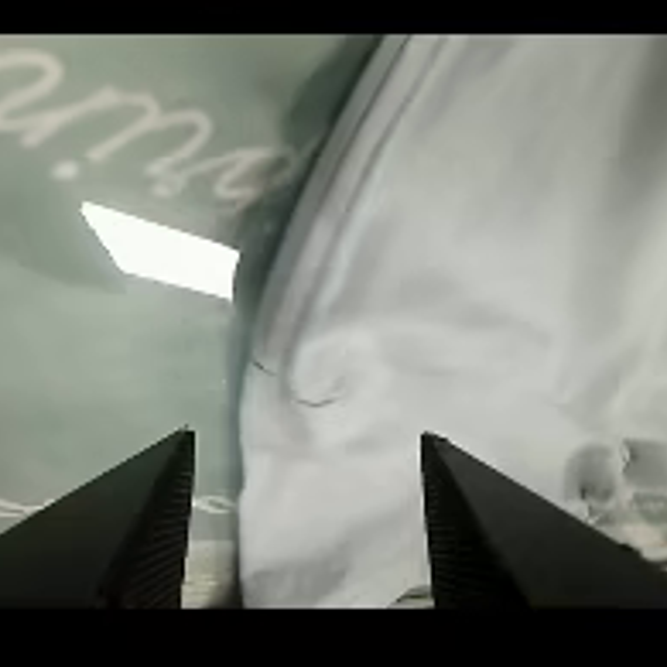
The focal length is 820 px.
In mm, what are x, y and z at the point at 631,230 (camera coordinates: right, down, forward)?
(90, -31, 249)

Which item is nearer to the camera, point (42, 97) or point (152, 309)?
point (42, 97)

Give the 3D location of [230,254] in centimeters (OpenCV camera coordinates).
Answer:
(-2.2, -1.7, 17.5)

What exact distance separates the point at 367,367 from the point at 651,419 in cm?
18.7

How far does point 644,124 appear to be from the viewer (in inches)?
8.52

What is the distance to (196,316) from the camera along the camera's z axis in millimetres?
184

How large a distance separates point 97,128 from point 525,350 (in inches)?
6.65

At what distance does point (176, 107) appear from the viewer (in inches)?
5.63

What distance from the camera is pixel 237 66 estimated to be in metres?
0.14

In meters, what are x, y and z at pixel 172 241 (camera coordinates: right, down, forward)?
(-0.032, -0.019, 0.165)

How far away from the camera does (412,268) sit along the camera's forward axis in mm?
209

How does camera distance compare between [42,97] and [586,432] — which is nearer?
[42,97]

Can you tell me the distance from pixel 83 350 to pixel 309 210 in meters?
0.06

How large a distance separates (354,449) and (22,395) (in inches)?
4.51

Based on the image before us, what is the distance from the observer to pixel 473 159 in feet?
0.63

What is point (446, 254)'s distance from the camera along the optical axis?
211 mm

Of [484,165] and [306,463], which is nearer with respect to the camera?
[484,165]

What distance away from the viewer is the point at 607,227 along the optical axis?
238 mm

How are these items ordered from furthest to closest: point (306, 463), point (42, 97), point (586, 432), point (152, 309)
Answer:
point (586, 432)
point (306, 463)
point (152, 309)
point (42, 97)

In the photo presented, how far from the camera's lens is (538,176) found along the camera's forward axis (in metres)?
0.21

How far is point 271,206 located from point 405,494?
0.16 m

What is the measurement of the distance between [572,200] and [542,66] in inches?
1.97

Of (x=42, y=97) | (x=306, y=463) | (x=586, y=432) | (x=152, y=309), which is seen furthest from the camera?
(x=586, y=432)
